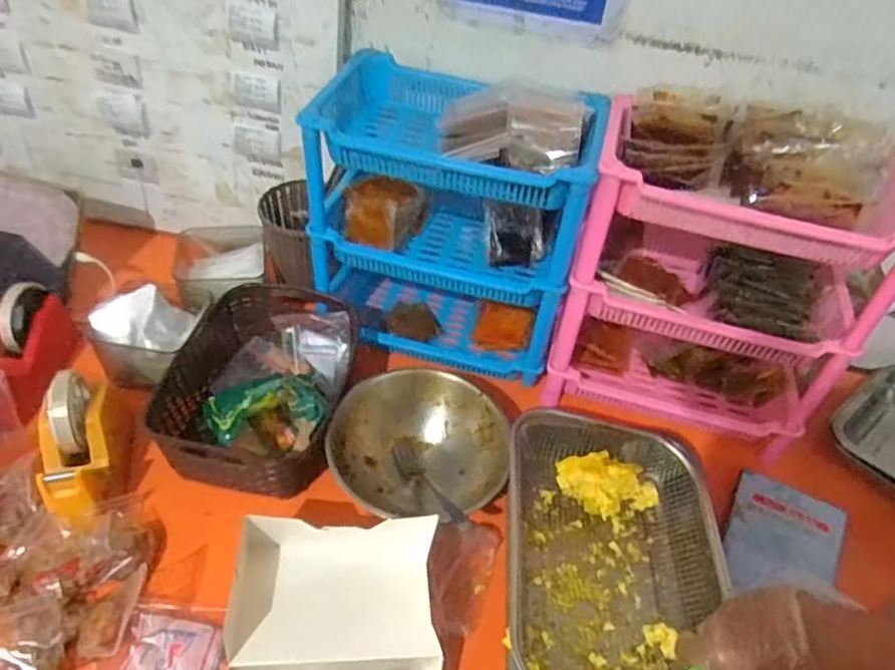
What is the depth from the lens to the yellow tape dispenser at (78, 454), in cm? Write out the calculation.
Edges: (75, 371), (72, 522)
Physical size across the line of sight: about 15.3 cm
Apparent size = sqrt((75 - 72)^2 + (522 - 371)^2) = 151 px
Focal length: about 640 px
Distance from the camera = focal length * physical size / apparent size = 640 * 15.3 / 151 = 64.8 cm
